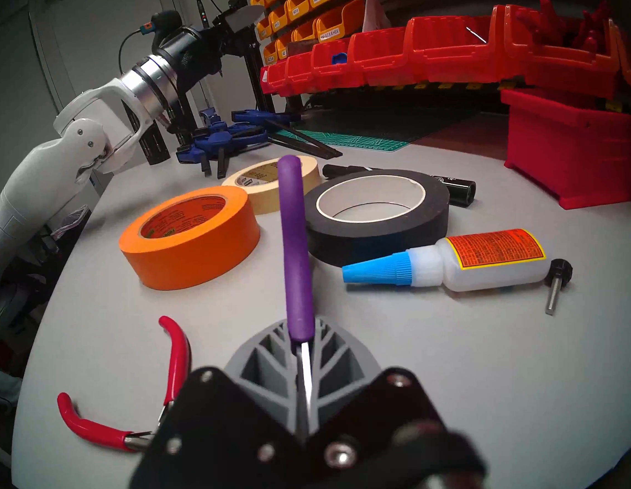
Give the depth of the surface at (x=547, y=259) relative to the camera.
A) 0.185 m
B) 0.121 m
B
What's the camera depth reading for the surface at (x=475, y=52)?
A) 0.216 m
B) 0.431 m
A
Pick the farther one: the surface at (x=220, y=23) or the surface at (x=316, y=302).
A) the surface at (x=316, y=302)
B) the surface at (x=220, y=23)
B
Give the range difference of the surface at (x=123, y=142) relative to the surface at (x=294, y=334).
A) 0.211 m
B) 0.130 m
C) 0.080 m
A
Let me know the depth of the surface at (x=214, y=245).
A) 0.302 m
B) 0.188 m
B
